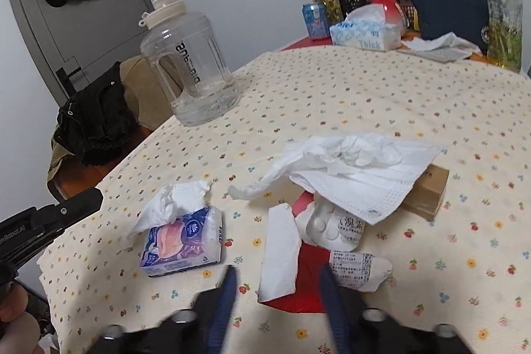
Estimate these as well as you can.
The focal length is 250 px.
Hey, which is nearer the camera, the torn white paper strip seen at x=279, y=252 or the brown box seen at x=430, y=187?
The torn white paper strip is closer to the camera.

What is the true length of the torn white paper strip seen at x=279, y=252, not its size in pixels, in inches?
Approximately 1.8 inches.

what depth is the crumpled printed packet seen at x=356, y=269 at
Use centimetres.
Around 15.2 centimetres.

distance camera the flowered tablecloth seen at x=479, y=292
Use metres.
I'd estimate 0.113 metres.

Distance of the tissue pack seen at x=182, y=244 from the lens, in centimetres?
Depth: 18.6 centimetres.

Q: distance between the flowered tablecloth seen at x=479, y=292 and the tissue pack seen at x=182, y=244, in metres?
Estimated: 0.220 metres.

